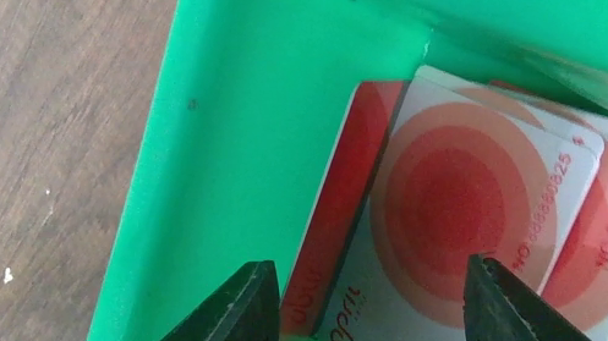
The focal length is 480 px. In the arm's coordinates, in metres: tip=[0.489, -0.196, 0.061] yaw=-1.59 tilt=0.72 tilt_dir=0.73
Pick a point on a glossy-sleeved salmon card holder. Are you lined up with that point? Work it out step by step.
Glossy-sleeved salmon card holder: pixel (471, 180)
Spot straight below the gripper: (416, 266)
Offset right in the image ~ 0.015 m
Offset up in the image ~ 0.020 m
Image right, in the arm's axes = (cos(yaw), sin(yaw)) = (cos(-1.59), sin(-1.59)) = (-0.019, -1.000)
Image up, in the arm's axes = (-sin(yaw), cos(yaw)) = (1.000, -0.019)
Move = offset right * image right + offset up * image up = 0.015 * (-0.019, -1.000) + 0.020 * (1.000, -0.019) = (0.020, -0.015) m
Goal = tip + move = (0.489, -0.196) + (0.020, -0.015) = (0.509, -0.211) m
Distance to move = sqrt(0.020**2 + (-0.015)**2) = 0.025 m
Lined up (within 0.02 m)? 0.025 >= 0.02, so no
